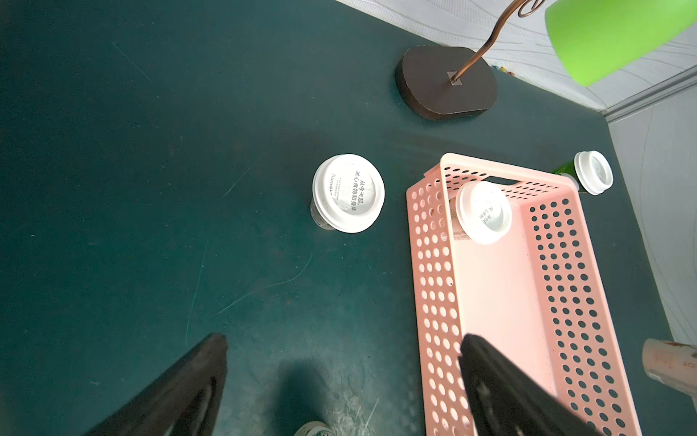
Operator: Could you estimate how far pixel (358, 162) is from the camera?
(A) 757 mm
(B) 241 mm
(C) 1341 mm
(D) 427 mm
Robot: B
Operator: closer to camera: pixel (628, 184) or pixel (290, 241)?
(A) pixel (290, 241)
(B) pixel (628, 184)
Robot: A
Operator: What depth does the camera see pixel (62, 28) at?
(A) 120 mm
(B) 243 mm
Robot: B
